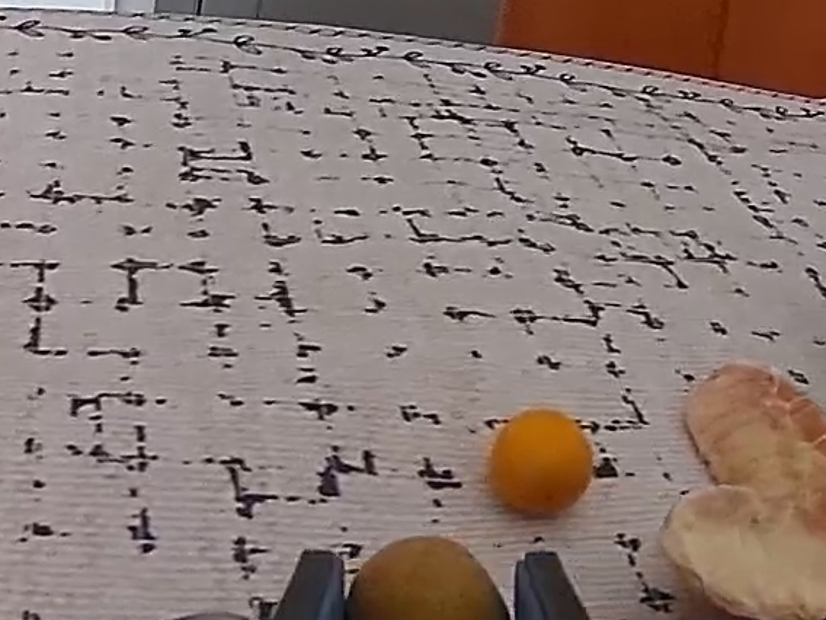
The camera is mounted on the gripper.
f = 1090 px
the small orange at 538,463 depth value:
24 cm
